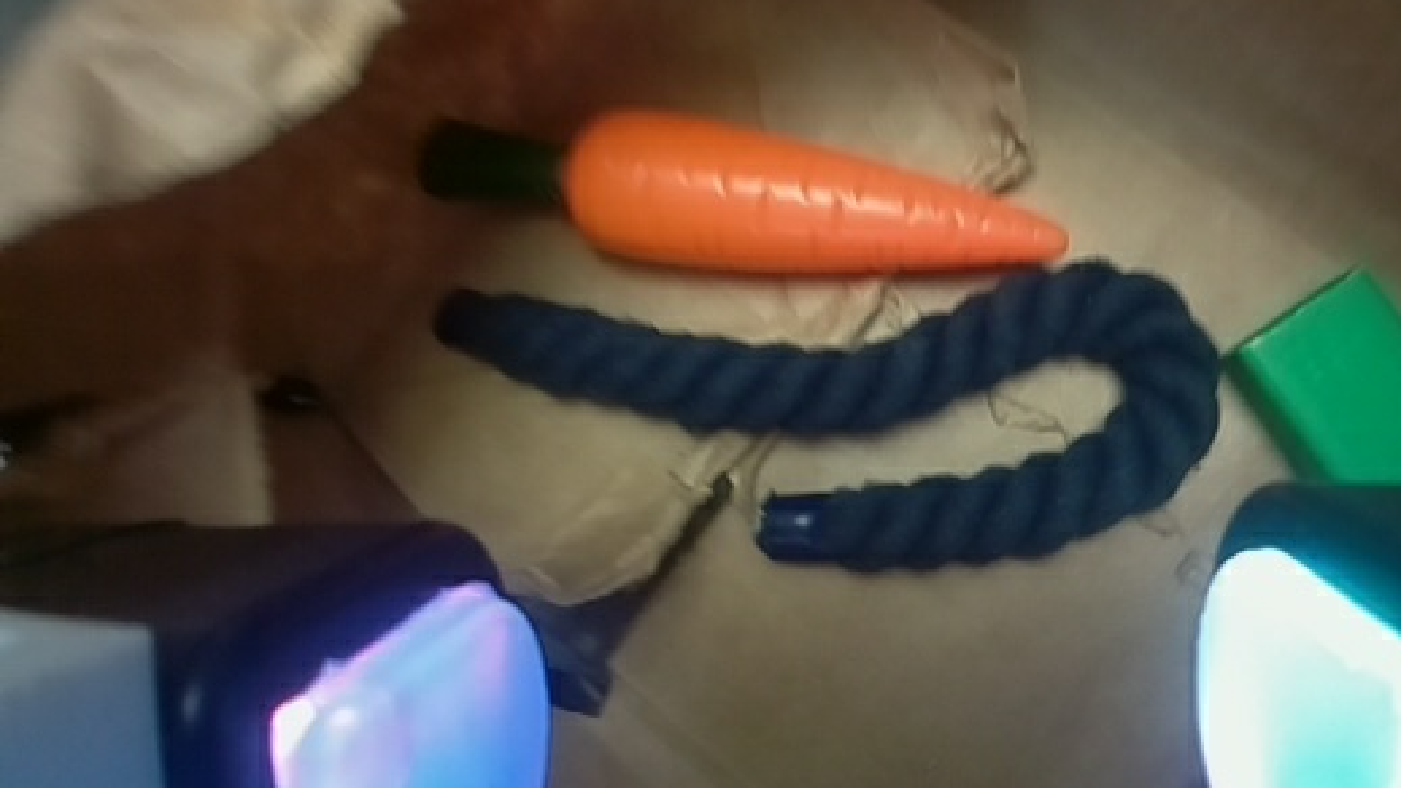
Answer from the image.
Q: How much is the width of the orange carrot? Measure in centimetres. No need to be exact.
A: 2cm.
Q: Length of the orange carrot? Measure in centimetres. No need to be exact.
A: 10cm.
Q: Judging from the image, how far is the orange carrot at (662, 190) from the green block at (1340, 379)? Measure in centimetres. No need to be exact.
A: 13cm.
